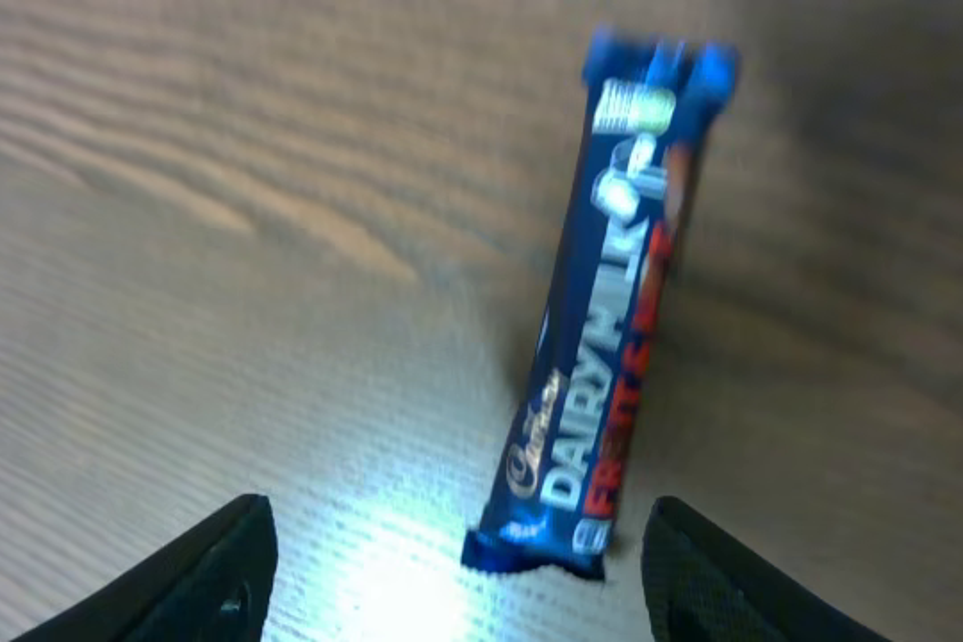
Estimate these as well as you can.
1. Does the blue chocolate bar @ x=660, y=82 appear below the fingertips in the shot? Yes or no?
No
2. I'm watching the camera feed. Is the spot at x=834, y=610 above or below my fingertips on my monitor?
Below
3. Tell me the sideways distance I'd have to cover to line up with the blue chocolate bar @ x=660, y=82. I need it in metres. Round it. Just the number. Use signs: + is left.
-0.05
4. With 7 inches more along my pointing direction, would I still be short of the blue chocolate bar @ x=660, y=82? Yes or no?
No
